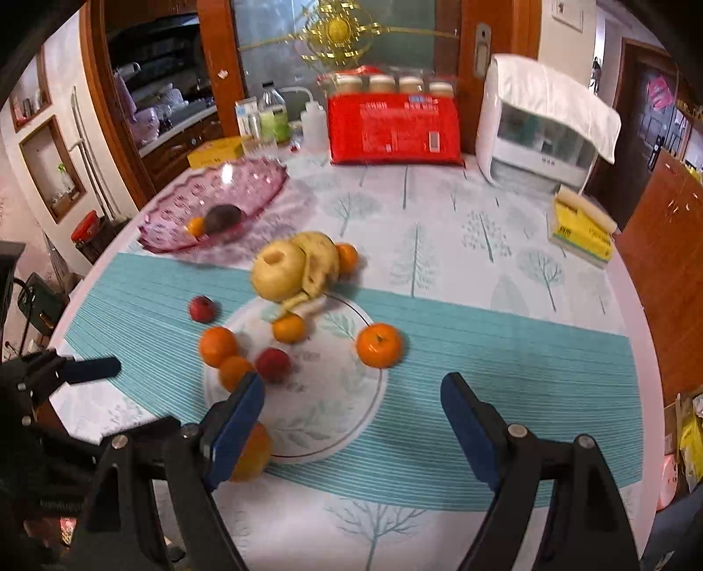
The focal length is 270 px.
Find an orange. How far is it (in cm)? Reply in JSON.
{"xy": [378, 345], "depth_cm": 24.4}
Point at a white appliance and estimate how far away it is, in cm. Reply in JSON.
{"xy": [545, 128], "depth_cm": 32.9}
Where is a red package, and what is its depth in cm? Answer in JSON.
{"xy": [393, 130], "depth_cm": 46.1}
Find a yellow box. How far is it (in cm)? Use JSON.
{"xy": [215, 151], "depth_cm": 57.0}
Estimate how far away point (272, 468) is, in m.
0.207
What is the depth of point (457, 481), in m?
0.192
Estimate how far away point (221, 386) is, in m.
0.256
